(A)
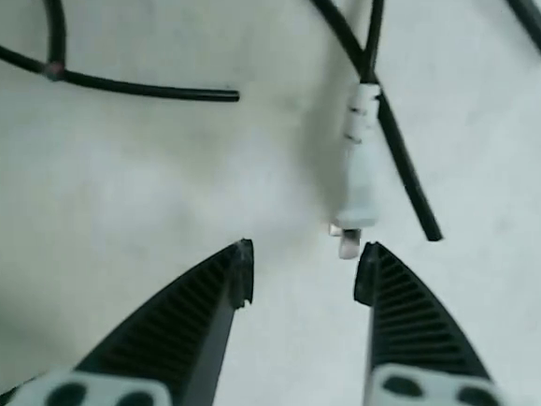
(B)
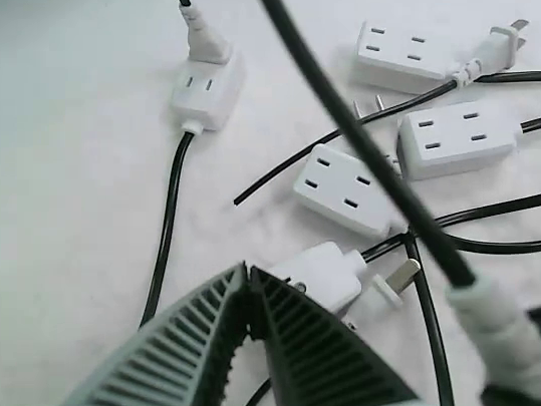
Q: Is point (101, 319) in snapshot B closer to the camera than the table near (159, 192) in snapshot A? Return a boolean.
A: false
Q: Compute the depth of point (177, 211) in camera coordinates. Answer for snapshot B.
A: 24.4 cm
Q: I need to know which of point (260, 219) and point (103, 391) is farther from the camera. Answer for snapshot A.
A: point (260, 219)
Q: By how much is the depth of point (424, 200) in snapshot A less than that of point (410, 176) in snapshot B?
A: 8.7 cm
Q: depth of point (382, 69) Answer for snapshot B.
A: 24.6 cm
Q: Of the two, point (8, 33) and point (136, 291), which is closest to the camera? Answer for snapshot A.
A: point (8, 33)
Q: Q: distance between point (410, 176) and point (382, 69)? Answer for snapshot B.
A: 6.2 cm
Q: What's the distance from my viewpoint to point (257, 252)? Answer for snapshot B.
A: 22.8 cm
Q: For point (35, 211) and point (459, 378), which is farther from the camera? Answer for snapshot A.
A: point (35, 211)
